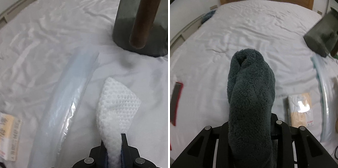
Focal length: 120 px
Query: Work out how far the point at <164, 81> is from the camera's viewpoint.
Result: 149 millimetres
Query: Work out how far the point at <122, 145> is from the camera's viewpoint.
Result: 88 millimetres
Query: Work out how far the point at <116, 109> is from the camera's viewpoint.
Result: 119 millimetres
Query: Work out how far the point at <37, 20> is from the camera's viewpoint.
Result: 345 millimetres
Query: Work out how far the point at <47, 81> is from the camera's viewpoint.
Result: 190 millimetres
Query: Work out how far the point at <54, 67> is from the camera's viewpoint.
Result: 200 millimetres
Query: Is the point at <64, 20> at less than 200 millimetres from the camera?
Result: nope
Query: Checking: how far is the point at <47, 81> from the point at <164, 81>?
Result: 173 millimetres
